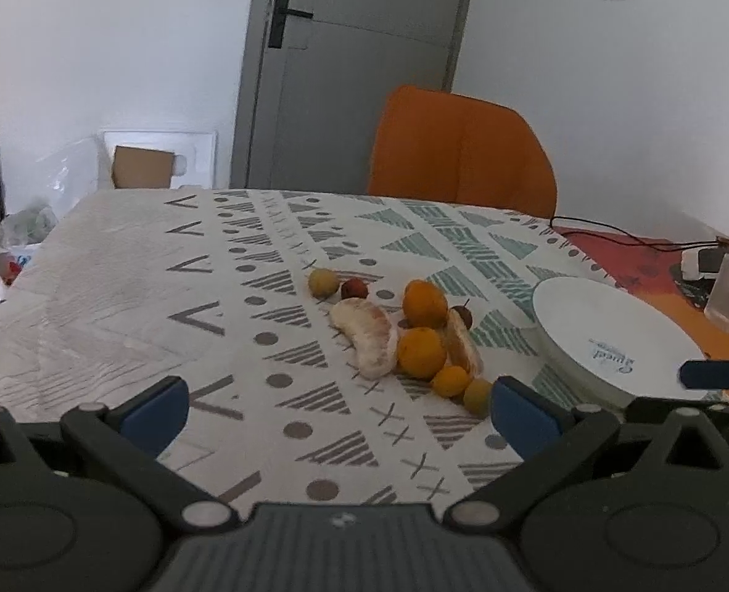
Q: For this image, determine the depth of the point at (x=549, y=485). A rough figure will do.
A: ~3 inches
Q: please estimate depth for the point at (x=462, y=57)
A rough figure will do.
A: ~68 inches
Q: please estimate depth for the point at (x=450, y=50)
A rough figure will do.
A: ~69 inches
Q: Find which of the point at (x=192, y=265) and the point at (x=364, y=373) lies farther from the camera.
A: the point at (x=192, y=265)
